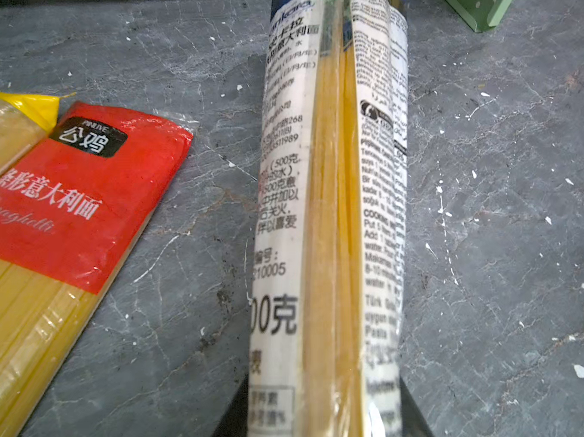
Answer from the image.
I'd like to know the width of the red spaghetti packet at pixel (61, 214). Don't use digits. Seven centimetres
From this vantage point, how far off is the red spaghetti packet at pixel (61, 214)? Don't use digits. Fifteen centimetres
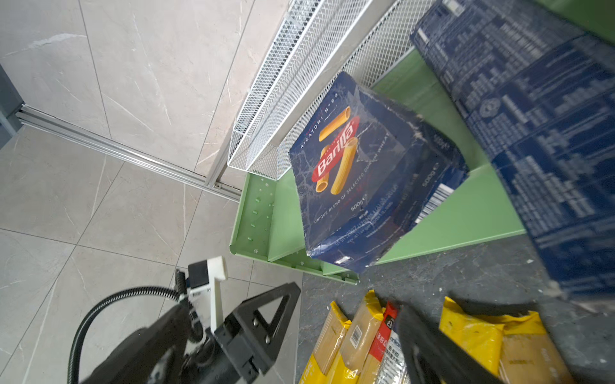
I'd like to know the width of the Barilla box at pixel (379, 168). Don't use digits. Fourteen centimetres
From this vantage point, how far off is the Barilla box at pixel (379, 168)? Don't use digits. Eighteen centimetres
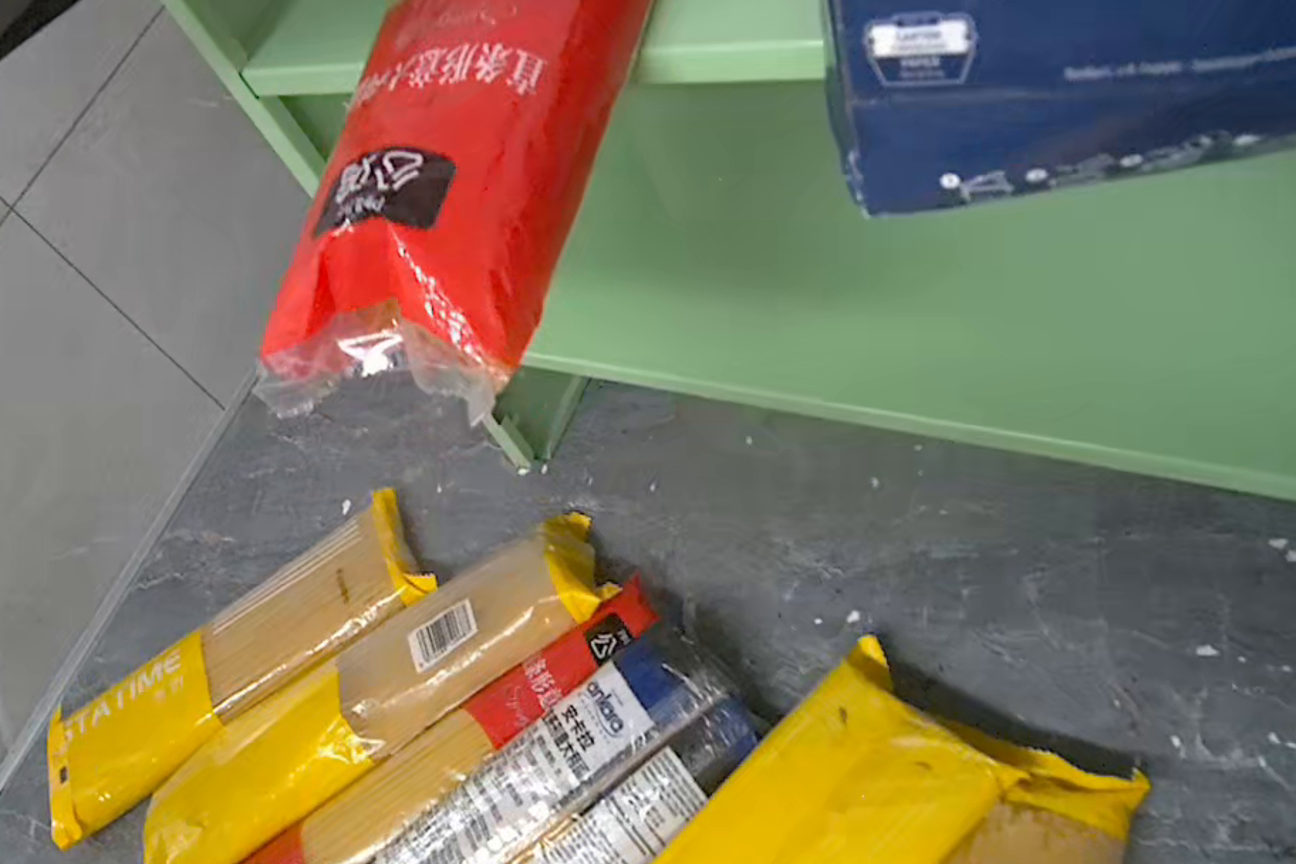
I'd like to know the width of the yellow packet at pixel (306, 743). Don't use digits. Six centimetres
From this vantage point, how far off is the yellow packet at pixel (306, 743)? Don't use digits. Fifty-one centimetres
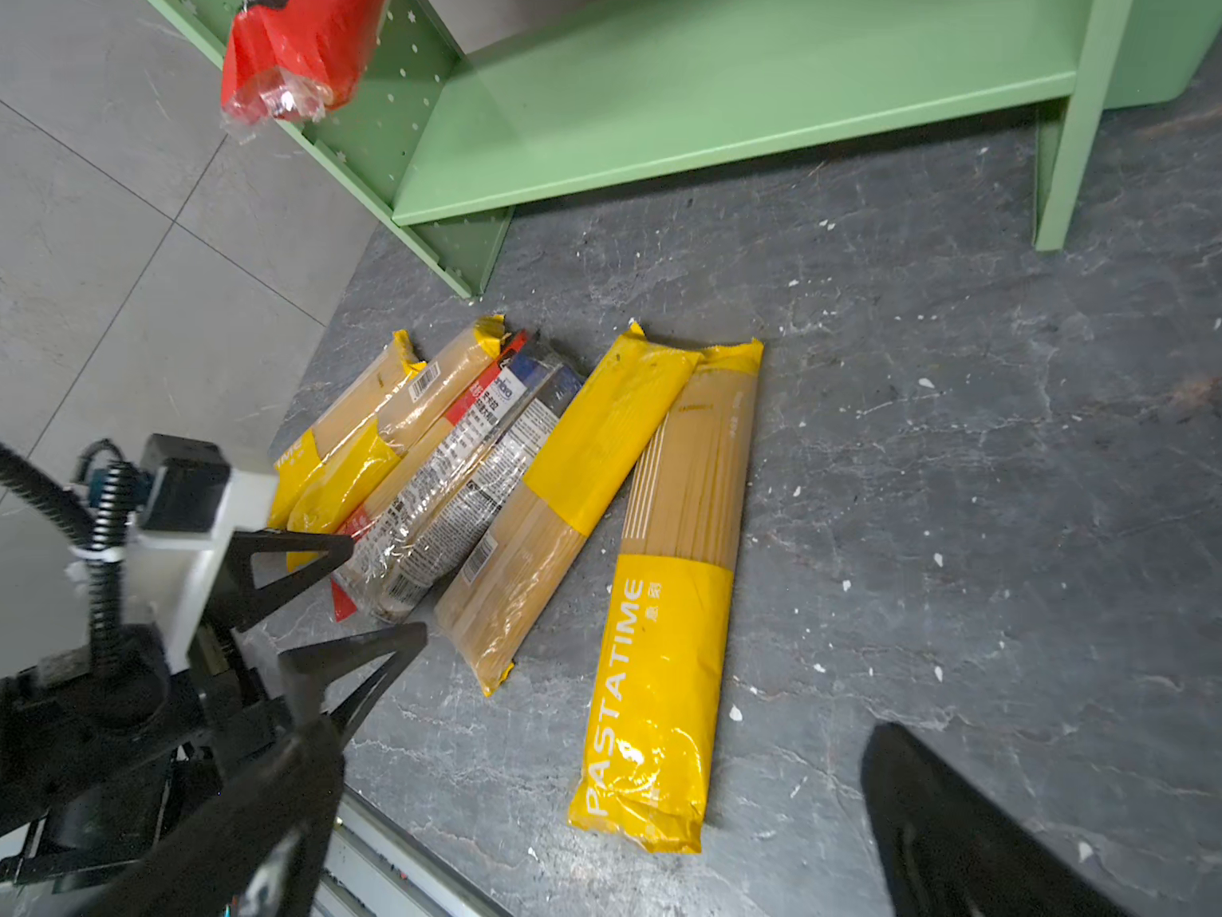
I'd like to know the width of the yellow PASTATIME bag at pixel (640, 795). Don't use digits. Eight centimetres
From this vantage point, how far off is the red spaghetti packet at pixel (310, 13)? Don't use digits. Twenty-five centimetres
